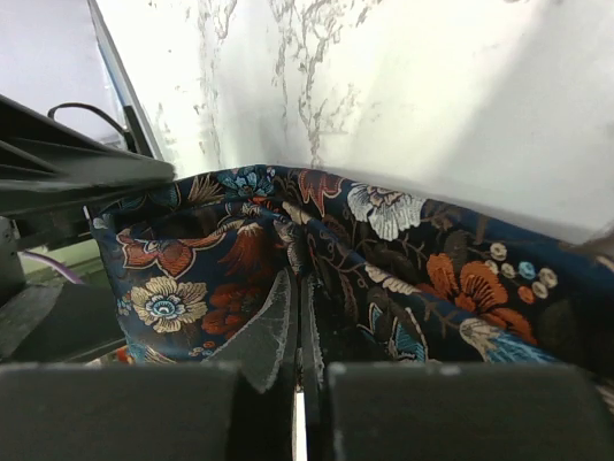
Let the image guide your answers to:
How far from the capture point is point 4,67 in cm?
63.3

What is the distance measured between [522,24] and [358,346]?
0.06 metres

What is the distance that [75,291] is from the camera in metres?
0.22

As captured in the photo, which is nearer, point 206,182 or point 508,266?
point 508,266

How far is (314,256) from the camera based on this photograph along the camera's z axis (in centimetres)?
13.6

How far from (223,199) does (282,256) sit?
0.04 m

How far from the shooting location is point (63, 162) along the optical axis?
0.16 metres

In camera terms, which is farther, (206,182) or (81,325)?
(81,325)

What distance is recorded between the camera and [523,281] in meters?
0.07

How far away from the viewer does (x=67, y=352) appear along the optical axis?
0.19 meters

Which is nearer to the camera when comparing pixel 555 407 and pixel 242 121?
pixel 555 407

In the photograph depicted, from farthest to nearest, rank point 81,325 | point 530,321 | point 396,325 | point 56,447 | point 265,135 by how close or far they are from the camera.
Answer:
point 81,325, point 265,135, point 396,325, point 530,321, point 56,447

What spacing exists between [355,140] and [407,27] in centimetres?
3.3

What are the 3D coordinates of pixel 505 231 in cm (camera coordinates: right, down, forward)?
(3.2, 0.0, 7.2)

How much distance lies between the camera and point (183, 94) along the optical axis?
263 millimetres

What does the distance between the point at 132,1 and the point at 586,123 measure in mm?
342

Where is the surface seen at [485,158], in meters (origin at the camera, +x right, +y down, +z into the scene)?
(0.030, -0.012, 0.074)

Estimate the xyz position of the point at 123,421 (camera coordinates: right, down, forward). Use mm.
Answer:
(-13, 14, 32)

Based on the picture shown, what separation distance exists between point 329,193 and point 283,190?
33 mm

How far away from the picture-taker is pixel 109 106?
2.479ft

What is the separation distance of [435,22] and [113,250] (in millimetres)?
116

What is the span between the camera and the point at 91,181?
15.2cm

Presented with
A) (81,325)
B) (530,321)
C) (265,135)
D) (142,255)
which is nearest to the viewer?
(530,321)
